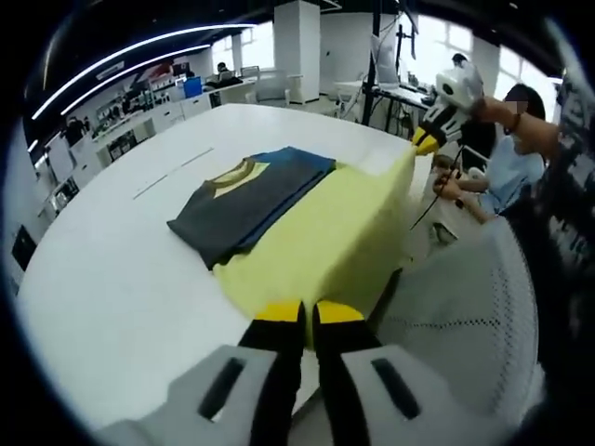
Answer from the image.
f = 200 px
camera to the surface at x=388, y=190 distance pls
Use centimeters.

18.9

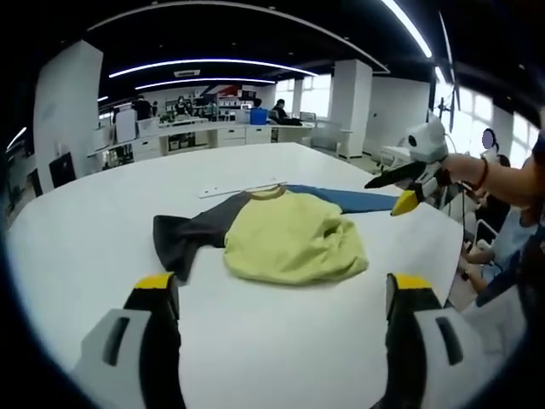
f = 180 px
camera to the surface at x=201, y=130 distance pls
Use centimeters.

200.1

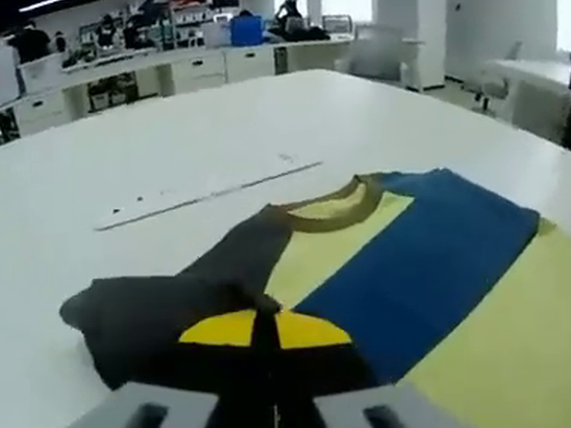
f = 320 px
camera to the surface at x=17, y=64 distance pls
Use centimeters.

137.4

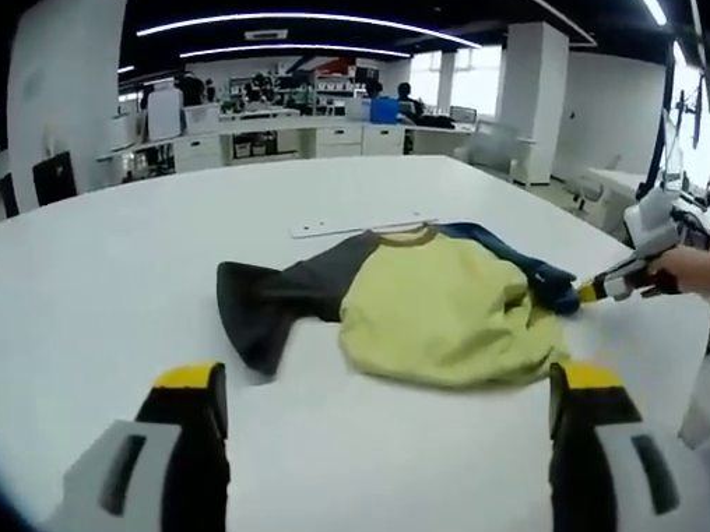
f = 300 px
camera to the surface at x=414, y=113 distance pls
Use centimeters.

253.1

